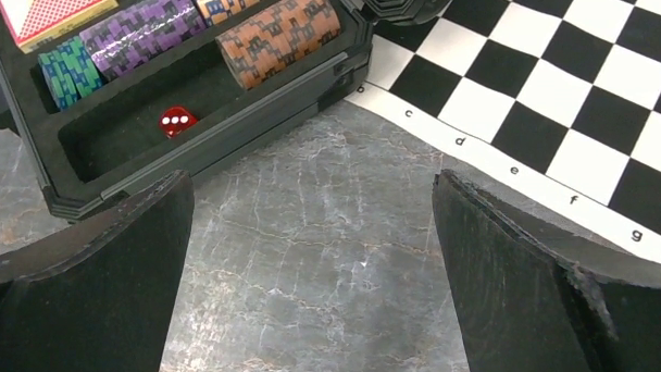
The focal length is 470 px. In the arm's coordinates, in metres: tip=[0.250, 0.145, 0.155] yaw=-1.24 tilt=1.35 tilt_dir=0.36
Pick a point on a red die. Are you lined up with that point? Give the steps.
Red die: pixel (176, 119)
Spot straight below the gripper: (345, 262)
Gap right in the image ≈ -0.092 m
Gap up in the image ≈ 0.072 m
Image right, in the arm's axes = (cos(yaw), sin(yaw)) = (cos(-1.24), sin(-1.24)) = (0.325, -0.946)
Image up, in the arm's axes = (-sin(yaw), cos(yaw)) = (0.946, 0.325)
Move = gap right × image right + gap up × image up = -0.092 × (0.325, -0.946) + 0.072 × (0.946, 0.325) = (0.038, 0.110) m
Goal = tip + move = (0.250, 0.145) + (0.038, 0.110) = (0.288, 0.255) m
Distance to move = √(0.038² + 0.110²) = 0.116 m
Lined up (within 0.02 m)? 0.116 ≥ 0.02, so no
